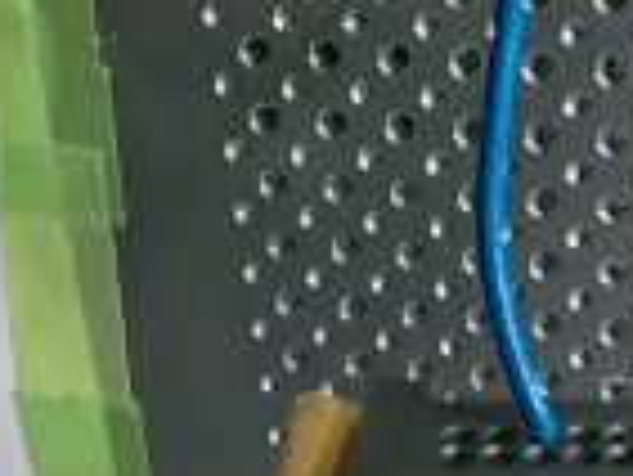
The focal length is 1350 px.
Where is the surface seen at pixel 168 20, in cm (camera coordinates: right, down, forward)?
(-3.9, -5.9, 38.3)

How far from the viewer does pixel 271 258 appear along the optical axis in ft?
1.346

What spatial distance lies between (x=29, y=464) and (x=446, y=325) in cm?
16.6

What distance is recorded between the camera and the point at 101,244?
429mm

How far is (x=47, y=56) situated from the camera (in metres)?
0.402

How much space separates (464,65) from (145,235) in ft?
0.382

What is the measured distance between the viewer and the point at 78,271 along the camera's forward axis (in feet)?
1.434

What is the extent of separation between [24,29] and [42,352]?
0.367 feet

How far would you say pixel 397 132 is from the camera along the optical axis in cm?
37.9

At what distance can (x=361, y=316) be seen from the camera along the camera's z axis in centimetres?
41.1

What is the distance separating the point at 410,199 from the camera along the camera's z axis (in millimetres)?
386

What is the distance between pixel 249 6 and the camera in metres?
0.372

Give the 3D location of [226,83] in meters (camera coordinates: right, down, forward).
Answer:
(-0.024, -0.043, 0.390)

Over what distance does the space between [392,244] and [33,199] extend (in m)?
0.112

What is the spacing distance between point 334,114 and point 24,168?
0.099 m

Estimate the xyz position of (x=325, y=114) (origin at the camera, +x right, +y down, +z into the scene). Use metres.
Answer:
(0.003, -0.034, 0.382)

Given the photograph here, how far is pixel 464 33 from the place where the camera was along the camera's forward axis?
1.163ft

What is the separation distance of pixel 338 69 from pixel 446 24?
0.112 feet
